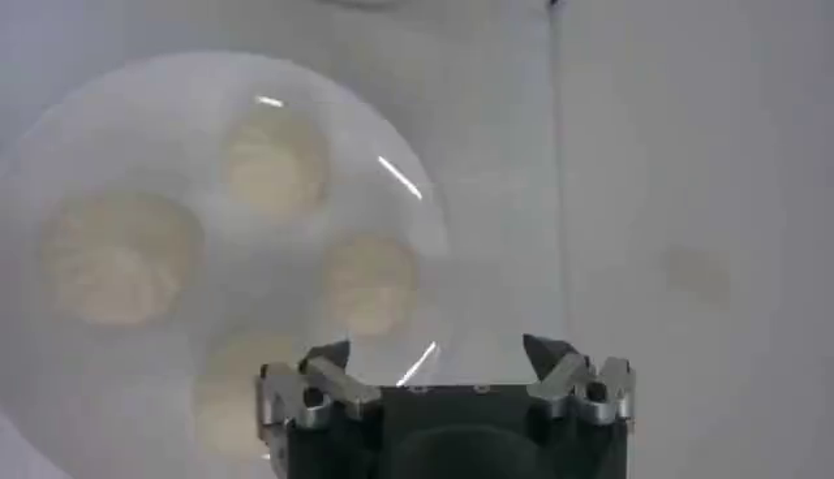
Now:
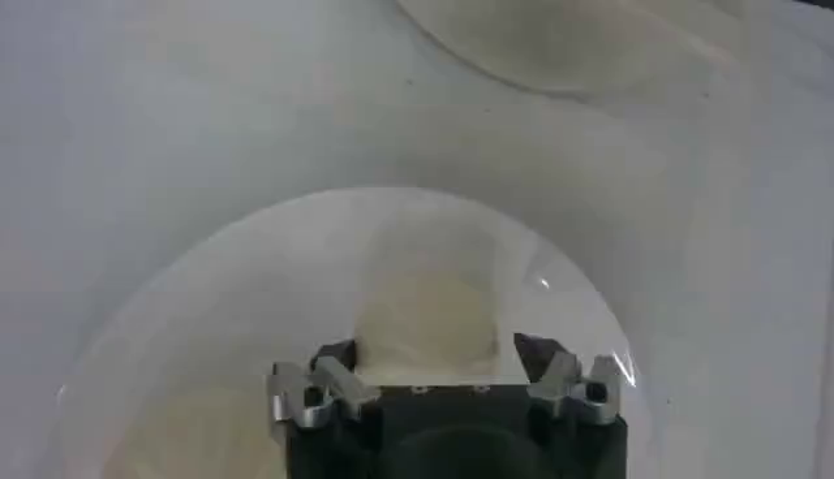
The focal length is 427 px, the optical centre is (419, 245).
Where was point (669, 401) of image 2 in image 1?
[460, 212]
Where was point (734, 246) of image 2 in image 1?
[489, 112]
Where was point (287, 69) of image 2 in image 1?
out of view
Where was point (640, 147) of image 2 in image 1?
[414, 44]
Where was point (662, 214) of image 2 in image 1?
[436, 89]
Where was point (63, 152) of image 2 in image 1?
out of view
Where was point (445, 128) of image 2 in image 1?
[267, 25]
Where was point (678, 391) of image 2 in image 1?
[465, 205]
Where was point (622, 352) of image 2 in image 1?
[415, 168]
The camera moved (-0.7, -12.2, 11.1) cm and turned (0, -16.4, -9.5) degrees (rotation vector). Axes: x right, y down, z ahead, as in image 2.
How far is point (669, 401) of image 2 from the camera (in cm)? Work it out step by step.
Match in image 1: (460, 212)
Lens distortion: small
Corrected for the turn = (460, 212) rotated by (0, 16.4, 9.5) degrees = (595, 228)
Shift in y = 228 - 401 = -173 px
Pixels from centre = 228 - 245 = -17 px
Depth = (focal length * move down - pixels from centre * move ahead) / shift = (427 * (-12.2) - (-17) * 11.1) / (-173) = (-5209.4 - (-188.7)) / (-173) = -5020.7 / (-173) = 29.0 cm
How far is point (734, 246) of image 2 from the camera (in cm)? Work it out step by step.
Match in image 1: (489, 112)
Lens distortion: small
Corrected for the turn = (489, 112) rotated by (0, 16.4, 9.5) degrees = (648, 124)
Shift in y = 124 - 246 = -122 px
Pixels from centre = 124 - 245 = -121 px
Depth = (focal length * move down - pixels from centre * move ahead) / shift = (427 * (-12.2) - (-121) * 11.1) / (-122) = (-5209.4 - (-1343.1)) / (-122) = -3866.3 / (-122) = 31.7 cm
